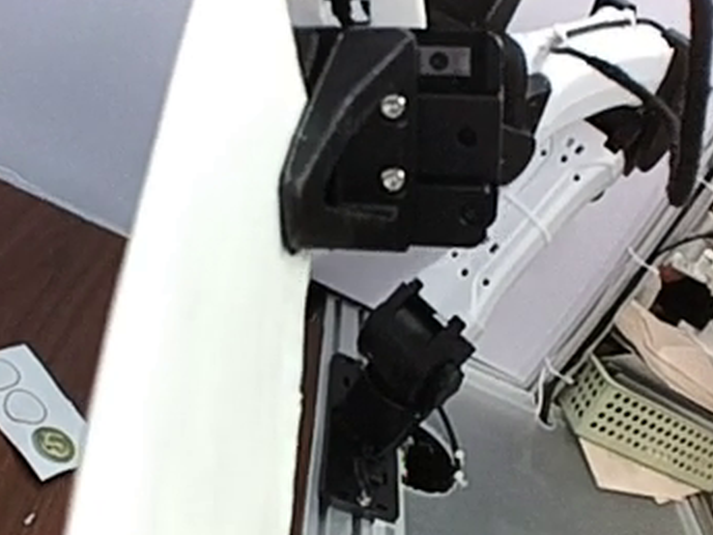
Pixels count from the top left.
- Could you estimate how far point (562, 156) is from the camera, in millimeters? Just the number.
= 526
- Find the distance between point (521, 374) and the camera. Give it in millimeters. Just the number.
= 839
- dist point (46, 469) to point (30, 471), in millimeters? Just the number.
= 12
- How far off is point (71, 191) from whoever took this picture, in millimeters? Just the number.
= 716
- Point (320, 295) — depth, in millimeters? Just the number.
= 790
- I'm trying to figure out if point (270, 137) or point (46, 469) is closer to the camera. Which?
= point (270, 137)
